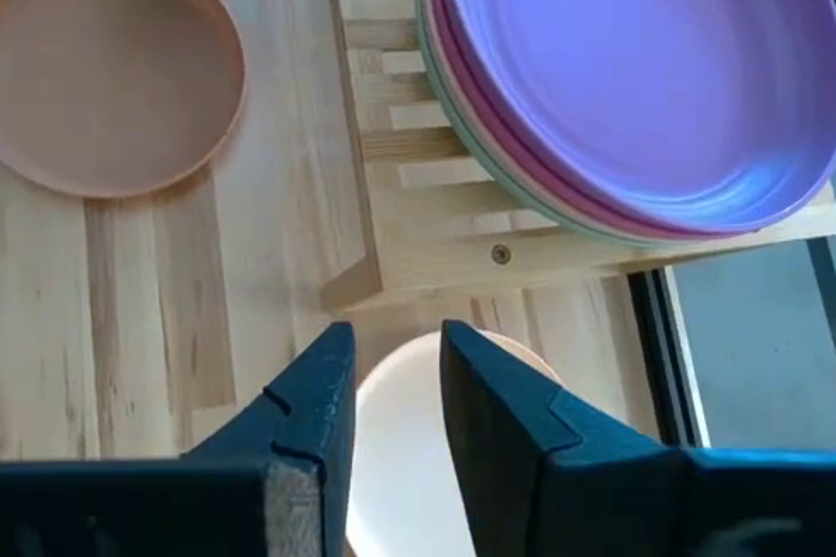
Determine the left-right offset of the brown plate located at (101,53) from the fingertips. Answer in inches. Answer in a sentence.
The off-center distance of the brown plate located at (101,53) from the gripper centerline is 7.5 in to the left.
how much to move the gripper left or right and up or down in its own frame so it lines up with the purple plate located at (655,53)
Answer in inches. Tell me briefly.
Go 4.8 in to the right and 2.0 in up.
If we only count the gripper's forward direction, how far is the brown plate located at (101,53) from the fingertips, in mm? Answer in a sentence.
To be level with the brown plate located at (101,53), the gripper must still advance 325 mm.
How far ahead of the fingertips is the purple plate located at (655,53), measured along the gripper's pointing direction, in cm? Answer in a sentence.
Along where the gripper points, the separation between its tips and the purple plate located at (655,53) is 15.8 cm.
